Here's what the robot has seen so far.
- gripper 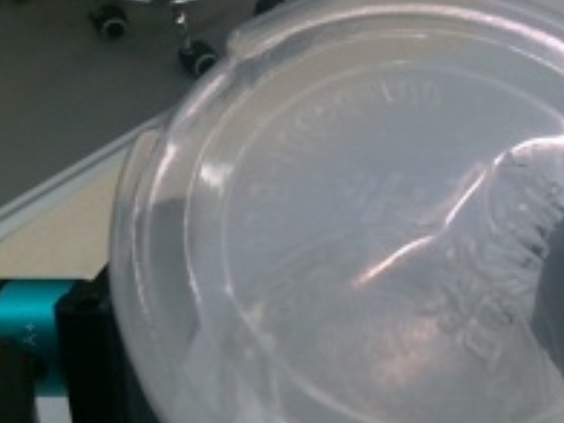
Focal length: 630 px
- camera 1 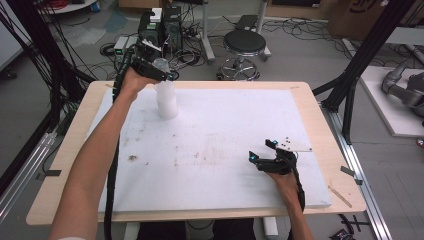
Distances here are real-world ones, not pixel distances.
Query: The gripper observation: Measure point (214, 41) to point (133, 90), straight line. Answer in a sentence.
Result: The Euclidean distance from point (214, 41) to point (133, 90) measures 19 centimetres.
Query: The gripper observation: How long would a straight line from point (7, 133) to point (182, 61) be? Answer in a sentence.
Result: Point (182, 61) lies at a distance from point (7, 133) of about 35 centimetres.
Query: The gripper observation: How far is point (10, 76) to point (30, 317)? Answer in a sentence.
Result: The estimated distance from point (30, 317) to point (10, 76) is 128 centimetres.
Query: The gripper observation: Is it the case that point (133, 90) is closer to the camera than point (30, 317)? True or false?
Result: False.
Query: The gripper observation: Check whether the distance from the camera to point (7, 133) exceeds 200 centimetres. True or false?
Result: False.
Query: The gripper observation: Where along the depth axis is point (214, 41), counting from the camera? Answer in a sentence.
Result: Measured from the camera, point (214, 41) is 125 centimetres away.
